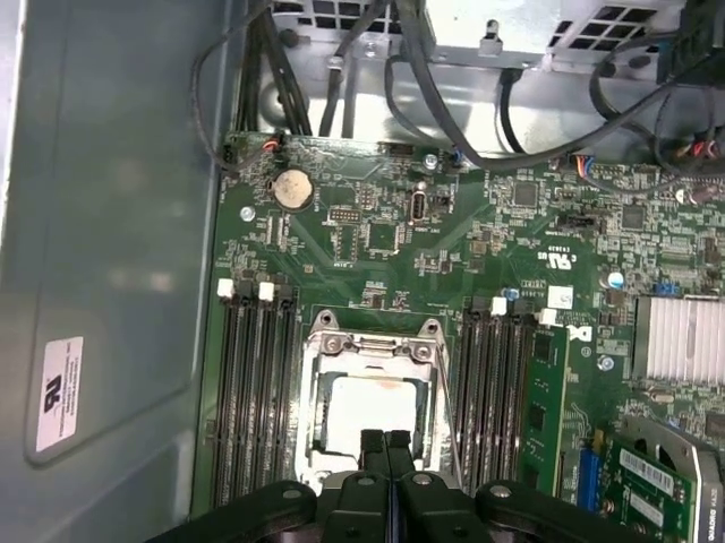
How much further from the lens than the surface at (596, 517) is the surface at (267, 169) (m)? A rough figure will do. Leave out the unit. 0.14
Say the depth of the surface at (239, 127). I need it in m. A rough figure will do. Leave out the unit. 0.25
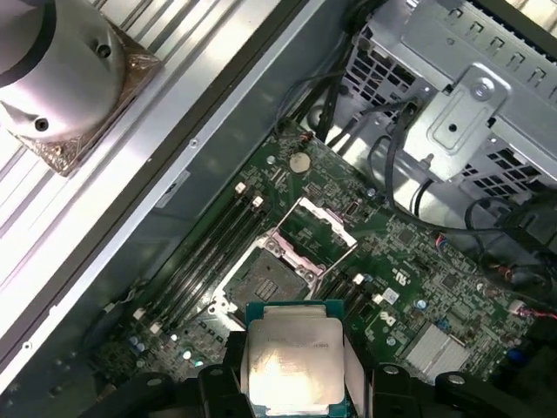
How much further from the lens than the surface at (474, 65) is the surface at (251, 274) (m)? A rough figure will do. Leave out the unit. 0.07
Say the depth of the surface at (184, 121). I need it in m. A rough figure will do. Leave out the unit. 0.18
